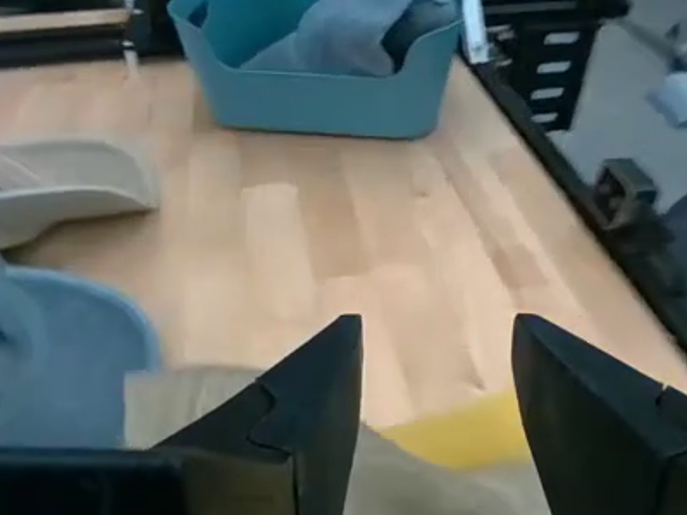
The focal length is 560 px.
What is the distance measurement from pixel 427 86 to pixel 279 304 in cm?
25.2

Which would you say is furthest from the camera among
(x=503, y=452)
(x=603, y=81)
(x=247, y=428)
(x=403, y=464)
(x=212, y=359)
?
(x=603, y=81)

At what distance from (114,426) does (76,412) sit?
29 millimetres

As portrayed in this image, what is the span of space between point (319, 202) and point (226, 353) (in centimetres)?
17.4

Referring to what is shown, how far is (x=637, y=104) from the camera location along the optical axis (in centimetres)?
212.2

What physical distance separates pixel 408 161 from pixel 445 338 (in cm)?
21.8

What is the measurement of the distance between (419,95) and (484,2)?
0.352 m

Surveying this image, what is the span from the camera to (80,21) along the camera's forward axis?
782mm

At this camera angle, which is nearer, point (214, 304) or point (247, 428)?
point (247, 428)

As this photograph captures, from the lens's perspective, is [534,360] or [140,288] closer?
[534,360]

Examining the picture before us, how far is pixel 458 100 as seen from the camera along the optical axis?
2.074 feet

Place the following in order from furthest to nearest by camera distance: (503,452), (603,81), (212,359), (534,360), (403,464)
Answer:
(603,81), (212,359), (503,452), (403,464), (534,360)

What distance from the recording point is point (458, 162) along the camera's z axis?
0.542m

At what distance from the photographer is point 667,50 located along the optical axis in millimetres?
2476

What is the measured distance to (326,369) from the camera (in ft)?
0.264

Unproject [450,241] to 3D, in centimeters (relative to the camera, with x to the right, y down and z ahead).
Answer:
(8.9, -1.3, 46.0)

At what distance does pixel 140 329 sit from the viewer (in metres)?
0.363

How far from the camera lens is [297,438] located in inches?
2.45

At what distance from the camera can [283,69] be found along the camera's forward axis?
1.703ft

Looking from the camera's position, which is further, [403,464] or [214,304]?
[214,304]

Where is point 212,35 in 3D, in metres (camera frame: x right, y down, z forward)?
(-0.144, -0.246, 0.618)

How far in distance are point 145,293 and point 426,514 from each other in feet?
0.886

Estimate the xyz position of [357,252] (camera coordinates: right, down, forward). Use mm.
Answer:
(12, -4, 453)
